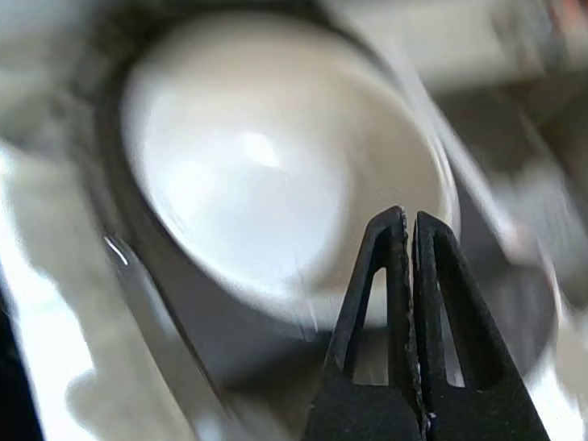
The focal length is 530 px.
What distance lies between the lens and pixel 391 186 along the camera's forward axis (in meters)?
0.45

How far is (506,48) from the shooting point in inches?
33.73

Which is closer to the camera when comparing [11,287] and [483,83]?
[11,287]

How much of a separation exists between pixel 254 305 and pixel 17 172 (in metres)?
0.28

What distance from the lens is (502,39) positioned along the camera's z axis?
86.2 cm

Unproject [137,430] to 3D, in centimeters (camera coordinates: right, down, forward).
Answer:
(-12.0, 16.2, 40.9)

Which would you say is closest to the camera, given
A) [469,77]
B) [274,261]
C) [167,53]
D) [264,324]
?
[264,324]

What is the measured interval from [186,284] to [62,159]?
239 millimetres

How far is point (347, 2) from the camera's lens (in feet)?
2.26

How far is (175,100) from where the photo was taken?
14.81 inches

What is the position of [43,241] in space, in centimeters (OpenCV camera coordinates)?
(-20.6, 1.8, 45.8)

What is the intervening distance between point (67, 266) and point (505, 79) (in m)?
0.71

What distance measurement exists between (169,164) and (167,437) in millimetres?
210

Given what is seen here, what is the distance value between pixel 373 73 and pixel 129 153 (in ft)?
0.64

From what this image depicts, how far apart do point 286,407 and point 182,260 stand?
0.362 ft

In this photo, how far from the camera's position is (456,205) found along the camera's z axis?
1.285 feet

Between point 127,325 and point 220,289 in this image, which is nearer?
point 220,289

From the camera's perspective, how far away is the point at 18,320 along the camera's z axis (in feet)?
1.40

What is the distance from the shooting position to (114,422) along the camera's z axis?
40.8cm

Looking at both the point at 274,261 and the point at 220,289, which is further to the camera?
the point at 274,261

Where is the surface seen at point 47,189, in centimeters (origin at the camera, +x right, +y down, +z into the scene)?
(-21.1, -2.6, 48.1)

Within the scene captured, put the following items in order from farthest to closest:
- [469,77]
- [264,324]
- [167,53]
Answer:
[469,77]
[167,53]
[264,324]

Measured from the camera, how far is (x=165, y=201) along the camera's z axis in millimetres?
343
